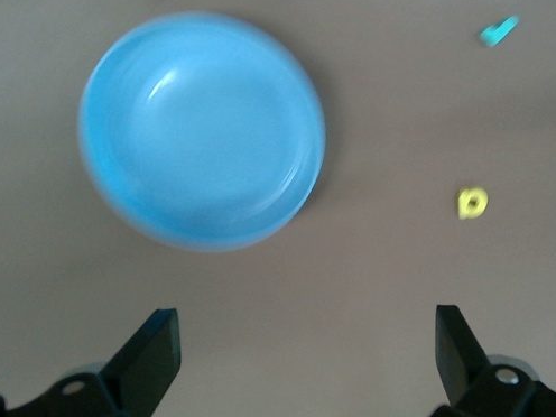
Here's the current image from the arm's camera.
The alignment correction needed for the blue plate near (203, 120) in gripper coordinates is 10.5 cm to the left and 7.1 cm up.
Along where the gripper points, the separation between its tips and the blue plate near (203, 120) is 21.5 cm.
